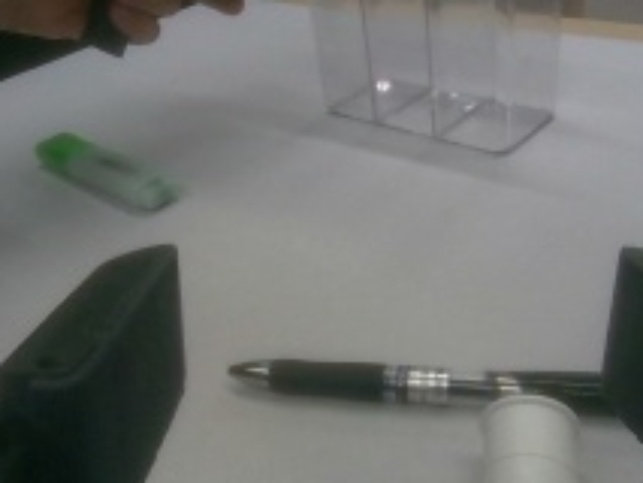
The distance between the lens and the surface at [125, 421] is 8cm.
The distance between the lens and the surface at [233, 185] is 35cm.
From the look of it, the surface at [125, 224] is 33cm from the camera.
Measured point to point, the surface at [76, 390] and the surface at [37, 246] are 29cm apart.
distance from the surface at [125, 224] to the surface at [125, 421] is roughly 27cm
